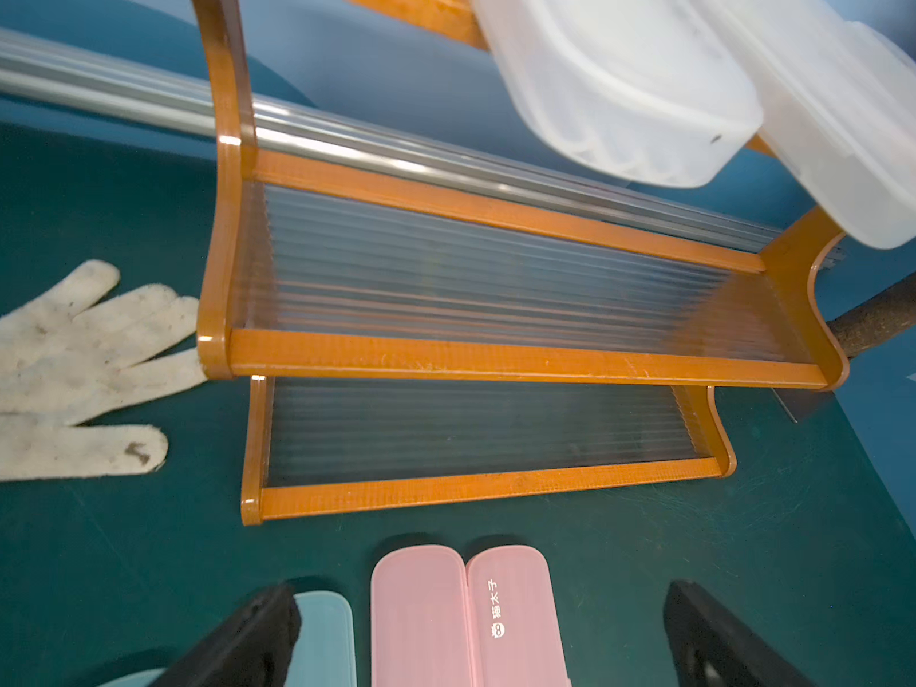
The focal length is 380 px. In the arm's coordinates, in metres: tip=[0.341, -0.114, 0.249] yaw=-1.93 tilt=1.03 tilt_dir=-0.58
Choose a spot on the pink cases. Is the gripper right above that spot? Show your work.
Pink cases: at (465, 618)
Going straight down, the gripper lands at: (374, 602)
Gap right in the image ≈ 0.069 m
Gap up in the image ≈ -0.009 m
Image right, in the arm's axes = (cos(yaw), sin(yaw)) = (cos(-1.93), sin(-1.93)) = (-0.352, -0.936)
Image up, in the arm's axes = (-sin(yaw), cos(yaw)) = (0.936, -0.352)
Move = gap right * image right + gap up * image up = 0.069 * (-0.352, -0.936) + (-0.009) * (0.936, -0.352) = (-0.033, -0.061) m
Target = tip + move = (0.341, -0.114) + (-0.033, -0.061) = (0.308, -0.175) m
Distance to move = sqrt((-0.033)^2 + (-0.061)^2) = 0.069 m
Lined up (within 0.02 m)? 0.069 >= 0.02, so no
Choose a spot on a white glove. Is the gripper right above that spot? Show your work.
White glove: at (51, 369)
Going straight down, the gripper lands at: (374, 602)
Gap right in the image ≈ -0.244 m
Gap up in the image ≈ 0.136 m
Image right, in the arm's axes = (cos(yaw), sin(yaw)) = (cos(-1.93), sin(-1.93)) = (-0.352, -0.936)
Image up, in the arm's axes = (-sin(yaw), cos(yaw)) = (0.936, -0.352)
Move = gap right * image right + gap up * image up = -0.244 * (-0.352, -0.936) + 0.136 * (0.936, -0.352) = (0.213, 0.181) m
Target = tip + move = (0.341, -0.114) + (0.213, 0.181) = (0.554, 0.067) m
Distance to move = sqrt(0.213^2 + 0.181^2) = 0.280 m
Lined up (within 0.02 m)? 0.280 >= 0.02, so no
